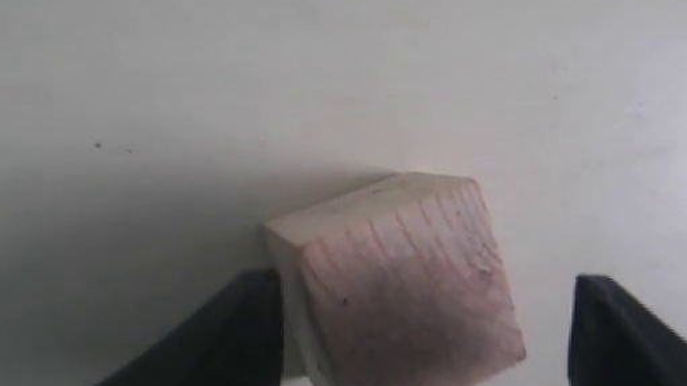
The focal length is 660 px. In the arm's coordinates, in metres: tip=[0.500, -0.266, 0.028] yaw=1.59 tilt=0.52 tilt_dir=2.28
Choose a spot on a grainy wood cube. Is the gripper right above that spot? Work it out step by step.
Grainy wood cube: at (398, 296)
Spot straight below the gripper: (421, 310)
Error right in the picture ≈ -0.005 m
Error up in the picture ≈ 0.003 m
Picture right, in the arm's axes = (cos(yaw), sin(yaw)) = (cos(1.59), sin(1.59)) = (-0.019, 1.000)
Picture up, in the arm's axes = (-sin(yaw), cos(yaw)) = (-1.000, -0.019)
Move = error right × picture right + error up × picture up = -0.005 × (-0.019, 1.000) + 0.003 × (-1.000, -0.019) = (-0.003, -0.005) m
Goal = tip + move = (0.500, -0.266) + (-0.003, -0.005) = (0.497, -0.271) m
Length of the move = √((-0.003)² + (-0.005)²) = 0.006 m
Lined up (within 0.02 m)? 0.006 < 0.02, so yes
